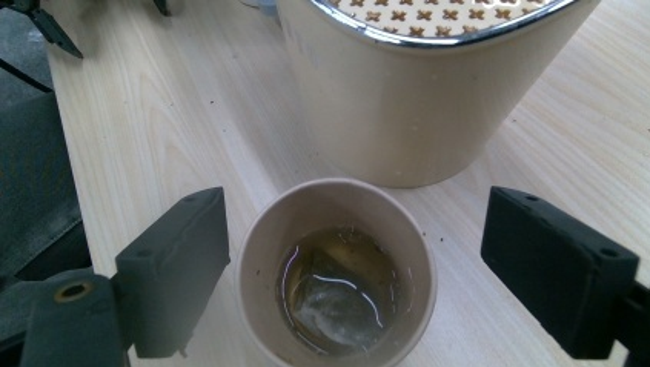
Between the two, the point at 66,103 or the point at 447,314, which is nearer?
the point at 447,314

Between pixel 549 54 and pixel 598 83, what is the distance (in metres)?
0.17

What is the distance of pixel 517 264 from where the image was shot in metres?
0.08

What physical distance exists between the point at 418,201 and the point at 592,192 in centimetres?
11.2

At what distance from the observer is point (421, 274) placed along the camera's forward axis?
131mm

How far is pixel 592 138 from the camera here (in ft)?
0.76

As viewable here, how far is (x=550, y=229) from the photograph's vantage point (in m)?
0.07

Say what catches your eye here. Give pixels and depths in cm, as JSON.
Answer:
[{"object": "tea bag", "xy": [326, 295], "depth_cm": 17.1}]

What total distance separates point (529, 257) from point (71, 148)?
30.8 cm

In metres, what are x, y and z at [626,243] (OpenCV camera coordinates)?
(0.181, 0.036, 0.199)

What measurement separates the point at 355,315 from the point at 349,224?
0.148 ft

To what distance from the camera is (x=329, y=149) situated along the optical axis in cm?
22.3

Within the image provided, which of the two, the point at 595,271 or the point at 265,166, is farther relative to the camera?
the point at 265,166

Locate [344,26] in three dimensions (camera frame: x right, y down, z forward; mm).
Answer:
(7, -53, 113)

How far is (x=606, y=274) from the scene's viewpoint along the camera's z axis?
0.06 m

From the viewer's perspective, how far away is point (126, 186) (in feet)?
0.79

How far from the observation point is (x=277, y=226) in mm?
147

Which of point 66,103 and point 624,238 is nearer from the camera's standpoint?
point 624,238
